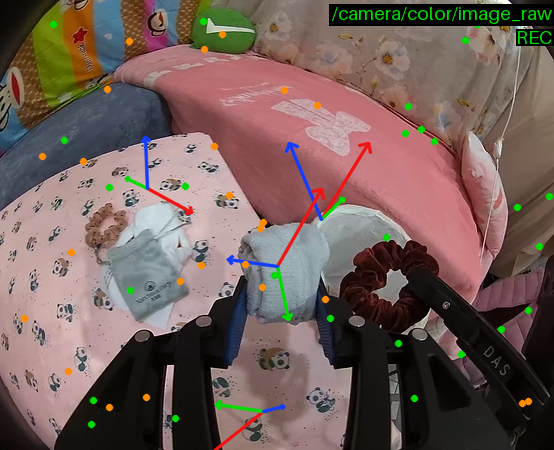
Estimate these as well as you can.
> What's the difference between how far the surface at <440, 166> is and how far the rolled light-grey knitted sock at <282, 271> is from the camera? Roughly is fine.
46 cm
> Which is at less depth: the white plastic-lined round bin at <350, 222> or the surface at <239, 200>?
the surface at <239, 200>
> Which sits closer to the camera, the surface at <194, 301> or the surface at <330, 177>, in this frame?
the surface at <194, 301>
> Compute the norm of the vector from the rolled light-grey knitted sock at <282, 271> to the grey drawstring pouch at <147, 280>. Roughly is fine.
19 cm
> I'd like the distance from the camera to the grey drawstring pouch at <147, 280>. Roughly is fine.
20 cm
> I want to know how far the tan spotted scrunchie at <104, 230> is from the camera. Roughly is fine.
22 cm
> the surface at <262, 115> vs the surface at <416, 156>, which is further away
the surface at <416, 156>
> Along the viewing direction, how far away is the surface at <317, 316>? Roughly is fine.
10 cm
